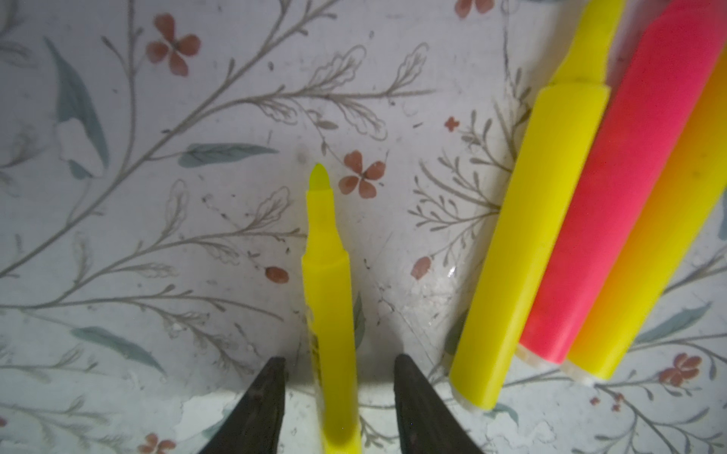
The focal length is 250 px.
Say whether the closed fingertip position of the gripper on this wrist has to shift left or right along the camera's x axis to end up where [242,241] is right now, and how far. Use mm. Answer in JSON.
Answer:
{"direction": "left", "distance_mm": 32}

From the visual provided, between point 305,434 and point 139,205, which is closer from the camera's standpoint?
point 139,205

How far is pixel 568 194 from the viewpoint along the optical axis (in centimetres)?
7.0

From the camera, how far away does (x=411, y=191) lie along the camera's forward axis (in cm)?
8.1

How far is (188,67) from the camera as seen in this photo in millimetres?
72

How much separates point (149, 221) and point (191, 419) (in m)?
0.078

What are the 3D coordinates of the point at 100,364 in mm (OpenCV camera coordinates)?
(-91, 50, 96)

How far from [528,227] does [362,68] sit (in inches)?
2.52

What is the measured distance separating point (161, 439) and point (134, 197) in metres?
0.095

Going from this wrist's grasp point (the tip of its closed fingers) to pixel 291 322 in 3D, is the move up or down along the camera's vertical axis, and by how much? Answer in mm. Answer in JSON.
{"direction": "up", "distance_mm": 18}

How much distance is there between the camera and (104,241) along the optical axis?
8.4 cm

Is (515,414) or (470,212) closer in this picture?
(470,212)

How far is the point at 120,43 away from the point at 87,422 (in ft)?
0.437

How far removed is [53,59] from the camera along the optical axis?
71 mm

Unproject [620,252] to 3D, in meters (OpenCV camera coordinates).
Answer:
(0.088, 0.008, 0.080)

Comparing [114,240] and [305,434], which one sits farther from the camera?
[305,434]

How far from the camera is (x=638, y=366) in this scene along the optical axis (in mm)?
100

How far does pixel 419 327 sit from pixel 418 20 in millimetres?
91

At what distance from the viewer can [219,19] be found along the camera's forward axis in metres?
0.069

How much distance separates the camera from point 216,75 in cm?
7.2

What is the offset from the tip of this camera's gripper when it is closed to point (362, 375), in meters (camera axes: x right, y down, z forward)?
(0.009, 0.004, 0.005)

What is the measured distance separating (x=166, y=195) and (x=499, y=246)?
105 mm

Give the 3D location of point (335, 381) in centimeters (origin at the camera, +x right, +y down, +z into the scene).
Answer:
(-0.2, 4.8, 8.2)

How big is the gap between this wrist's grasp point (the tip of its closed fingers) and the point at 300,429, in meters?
0.033

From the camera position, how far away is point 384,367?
0.098m
